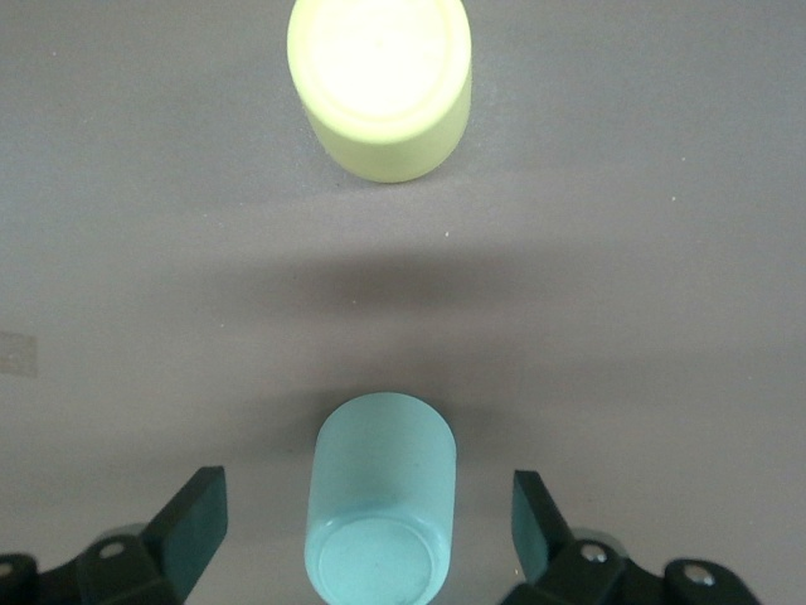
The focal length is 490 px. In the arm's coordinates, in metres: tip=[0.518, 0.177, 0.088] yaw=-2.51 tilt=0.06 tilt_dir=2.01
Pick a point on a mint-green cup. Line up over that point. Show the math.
Mint-green cup: pixel (384, 460)
Where the gripper would land: (385, 393)
Error right in the picture ≈ 0.001 m
Error up in the picture ≈ -0.011 m
Picture right, in the arm's axes = (cos(yaw), sin(yaw)) = (cos(-2.51), sin(-2.51)) = (-0.807, -0.590)
Picture up, in the arm's axes = (-sin(yaw), cos(yaw)) = (0.590, -0.807)
Move = error right × picture right + error up × picture up = 0.001 × (-0.807, -0.590) + (-0.011) × (0.590, -0.807) = (-0.007, 0.008) m
Goal = tip + move = (0.518, 0.177) + (-0.007, 0.008) = (0.511, 0.185) m
Distance to move = √((-0.007)² + 0.008²) = 0.011 m
Lined up already (within 0.02 m)? 0.011 < 0.02, so yes
